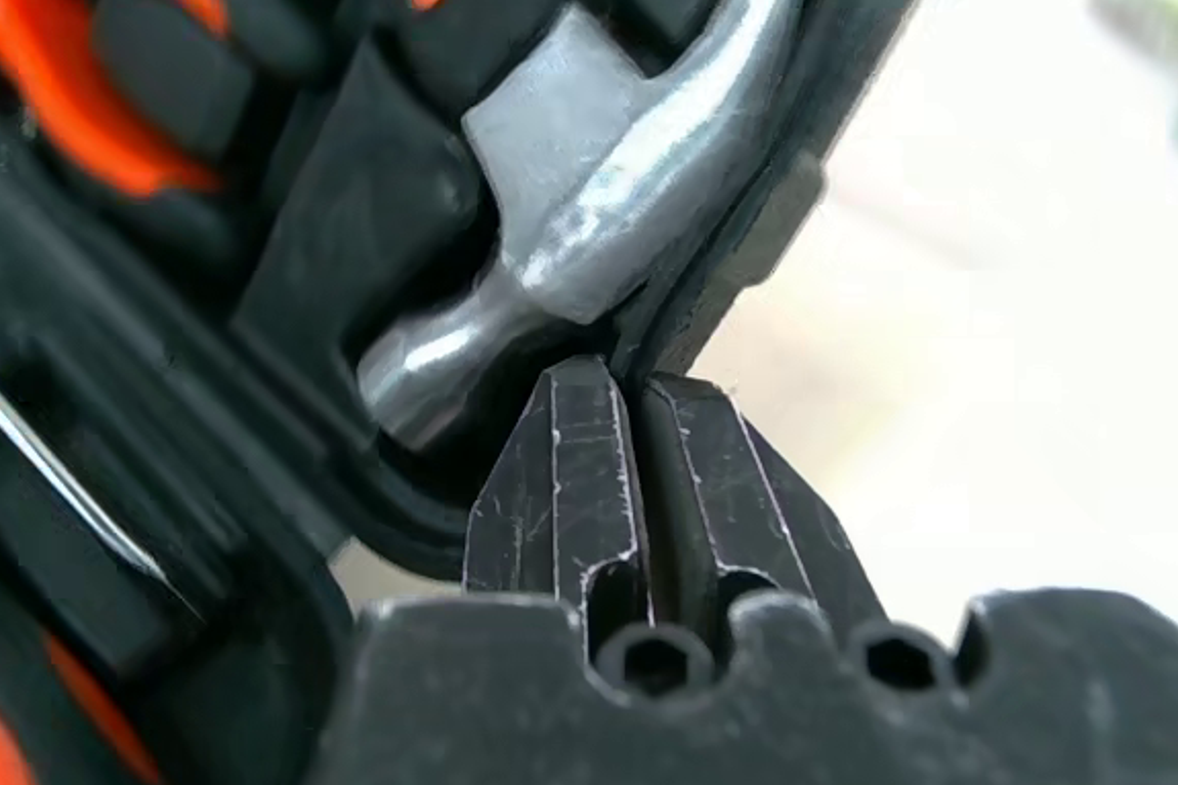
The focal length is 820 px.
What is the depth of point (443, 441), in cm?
10.0
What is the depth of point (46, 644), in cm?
12.8
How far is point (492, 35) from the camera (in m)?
0.084
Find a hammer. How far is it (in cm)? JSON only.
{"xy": [597, 208], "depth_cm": 8.2}
